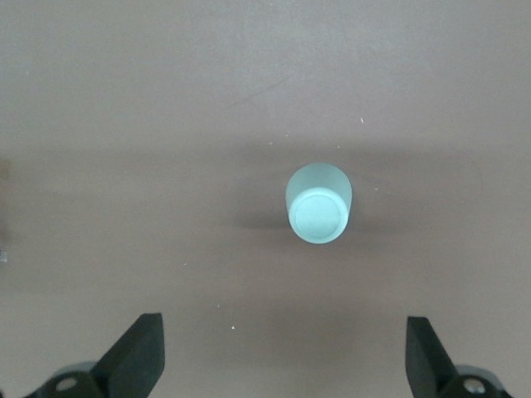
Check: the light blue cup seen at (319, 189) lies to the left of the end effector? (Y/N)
N.
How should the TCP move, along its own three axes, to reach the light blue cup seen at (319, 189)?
1.6 cm to the right, 2.0 cm up, 22.9 cm forward.
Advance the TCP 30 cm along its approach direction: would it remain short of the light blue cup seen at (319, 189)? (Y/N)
N.
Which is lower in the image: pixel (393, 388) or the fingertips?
Pixel (393, 388).
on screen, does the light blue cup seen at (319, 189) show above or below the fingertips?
Above.
